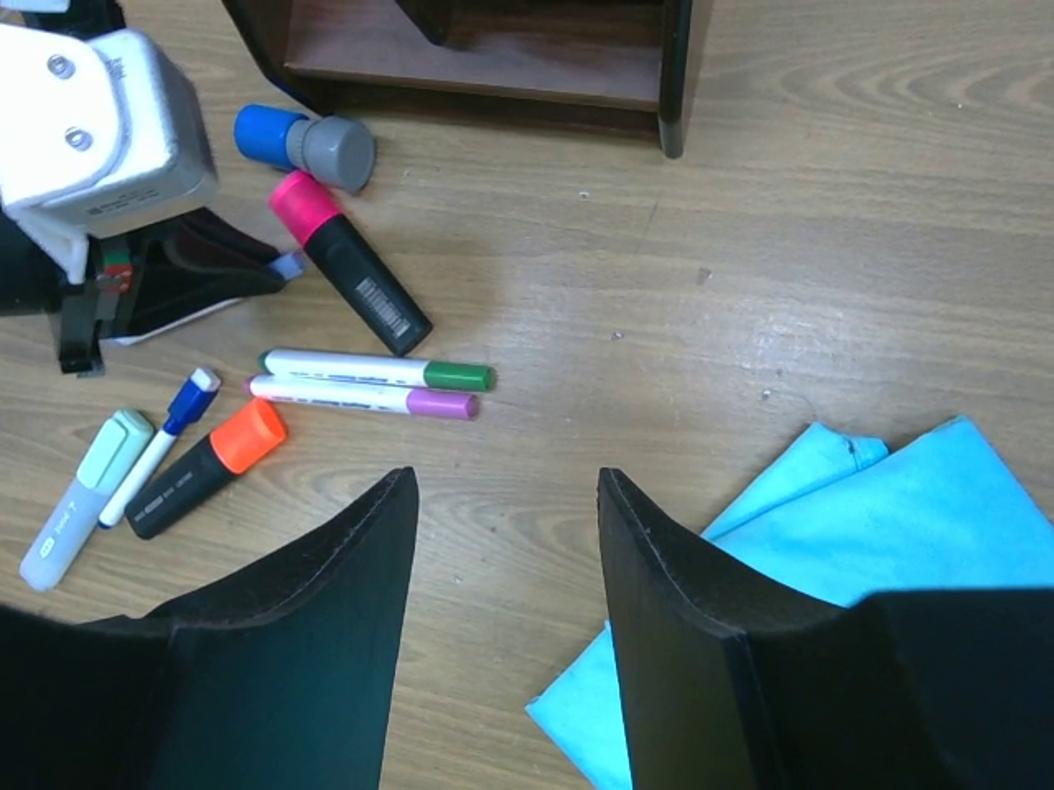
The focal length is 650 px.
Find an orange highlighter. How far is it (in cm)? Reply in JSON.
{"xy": [254, 432], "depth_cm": 32.4}
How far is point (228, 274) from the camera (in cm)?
28.9
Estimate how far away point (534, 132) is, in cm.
30.7
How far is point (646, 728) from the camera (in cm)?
8.7
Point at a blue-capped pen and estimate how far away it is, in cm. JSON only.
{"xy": [200, 390], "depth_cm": 33.7}
